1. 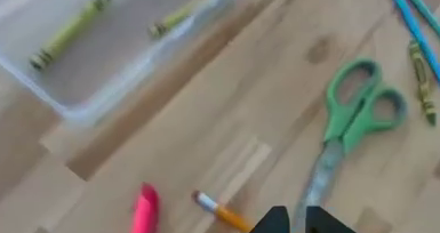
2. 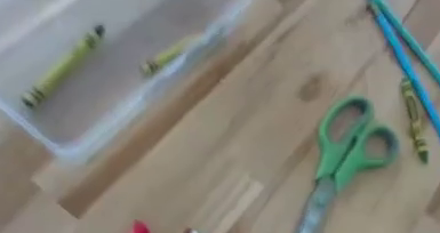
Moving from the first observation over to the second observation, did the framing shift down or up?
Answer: Up.
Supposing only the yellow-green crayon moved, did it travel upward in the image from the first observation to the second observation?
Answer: No.
